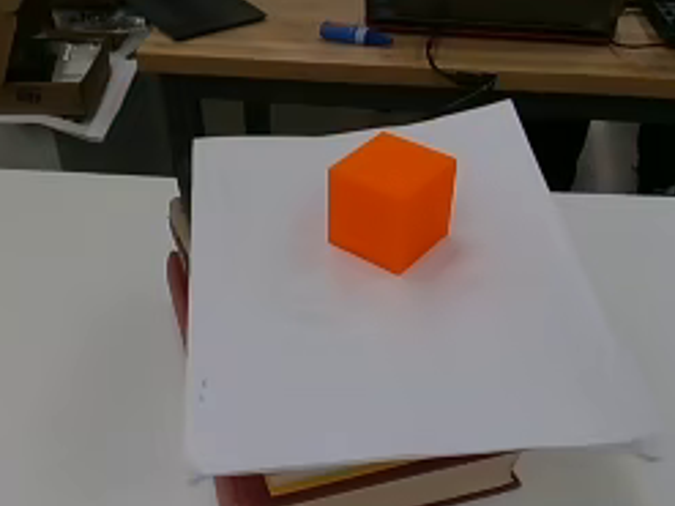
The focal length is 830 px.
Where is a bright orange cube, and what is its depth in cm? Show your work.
Position in the image: (389, 198)
Opposite edges: (392, 135), (392, 272)
Size in the image = 272 − 135 = 137 px
Real size ≈ 7.7 cm
Distance = focal length × real size ÷ size in the image = 830 × 7.7 ÷ 137 = 46.6 cm
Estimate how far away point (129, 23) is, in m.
1.716
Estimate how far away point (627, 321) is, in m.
0.603
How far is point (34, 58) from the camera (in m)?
1.545
